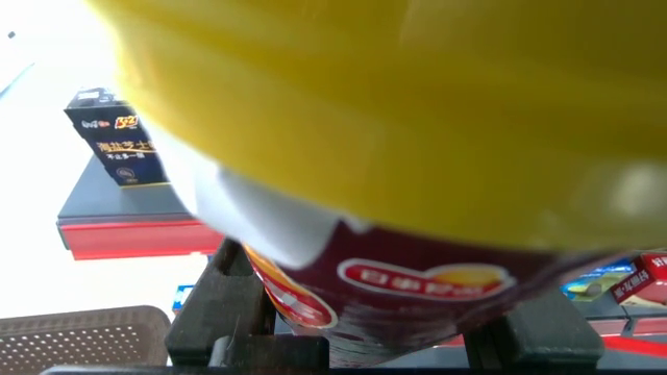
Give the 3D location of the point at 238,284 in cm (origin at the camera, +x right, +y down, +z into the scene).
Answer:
(-2.2, 2.2, 8.0)

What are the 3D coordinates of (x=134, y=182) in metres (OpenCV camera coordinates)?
(-0.215, -0.011, 0.368)

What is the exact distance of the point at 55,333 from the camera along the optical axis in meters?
0.328

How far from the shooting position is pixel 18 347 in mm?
333

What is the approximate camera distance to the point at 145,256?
36.5cm

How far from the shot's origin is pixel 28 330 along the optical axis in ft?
1.079

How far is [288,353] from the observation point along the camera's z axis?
2.57 inches

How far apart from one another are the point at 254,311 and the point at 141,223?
326mm

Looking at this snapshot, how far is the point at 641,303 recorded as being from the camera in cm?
65.0

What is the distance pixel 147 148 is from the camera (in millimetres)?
337

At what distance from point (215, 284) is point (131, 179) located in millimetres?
343

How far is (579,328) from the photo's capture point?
2.72 inches

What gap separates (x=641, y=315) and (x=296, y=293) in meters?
0.864

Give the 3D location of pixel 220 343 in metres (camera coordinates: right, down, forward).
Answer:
(-0.022, 0.030, 0.068)

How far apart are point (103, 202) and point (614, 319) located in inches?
34.36

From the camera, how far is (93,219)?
1.137 ft
